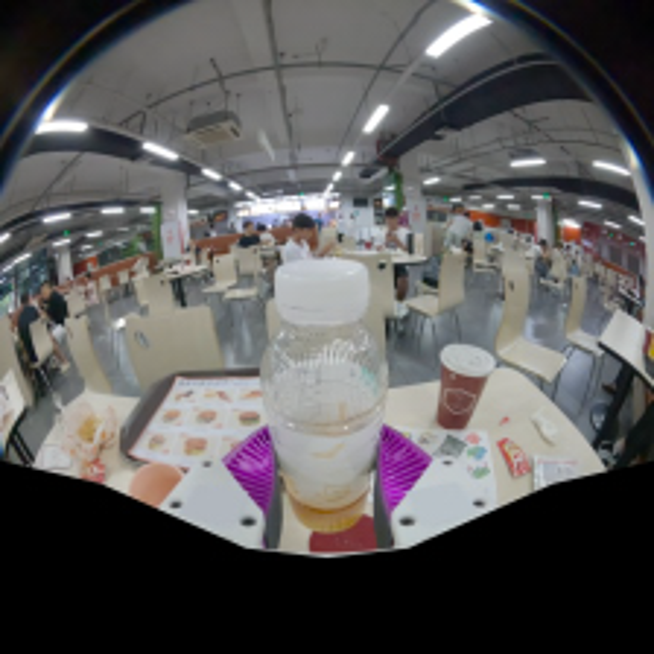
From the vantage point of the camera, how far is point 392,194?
669.3cm

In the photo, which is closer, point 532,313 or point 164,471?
point 164,471

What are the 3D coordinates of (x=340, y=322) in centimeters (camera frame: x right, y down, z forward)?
(0.4, -0.1, 8.5)

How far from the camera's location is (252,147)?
5084 mm

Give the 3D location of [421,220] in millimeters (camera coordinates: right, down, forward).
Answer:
(2738, -3065, 6607)

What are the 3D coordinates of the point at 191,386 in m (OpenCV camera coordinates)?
(-0.310, 0.138, 0.512)

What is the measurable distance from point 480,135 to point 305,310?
6.51 meters

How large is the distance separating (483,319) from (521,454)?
3.15m

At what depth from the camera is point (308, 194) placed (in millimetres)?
7168

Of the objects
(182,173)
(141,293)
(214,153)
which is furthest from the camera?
(182,173)

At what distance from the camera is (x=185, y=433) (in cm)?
37.3

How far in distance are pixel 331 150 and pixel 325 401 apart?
25.640 feet

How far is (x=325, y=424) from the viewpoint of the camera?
8.9 centimetres

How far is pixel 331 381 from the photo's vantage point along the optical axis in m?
0.09

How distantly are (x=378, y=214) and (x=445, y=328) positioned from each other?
539.4 cm

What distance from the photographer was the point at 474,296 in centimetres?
386.0

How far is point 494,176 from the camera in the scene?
5.57 m

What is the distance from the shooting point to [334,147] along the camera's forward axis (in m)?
5.84

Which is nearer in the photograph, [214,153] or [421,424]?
[421,424]

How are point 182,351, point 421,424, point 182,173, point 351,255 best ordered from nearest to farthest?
point 421,424 < point 182,351 < point 351,255 < point 182,173

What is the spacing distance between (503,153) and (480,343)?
5.48 meters

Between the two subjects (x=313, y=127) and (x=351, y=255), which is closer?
(x=351, y=255)

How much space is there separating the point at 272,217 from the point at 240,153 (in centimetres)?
225.8
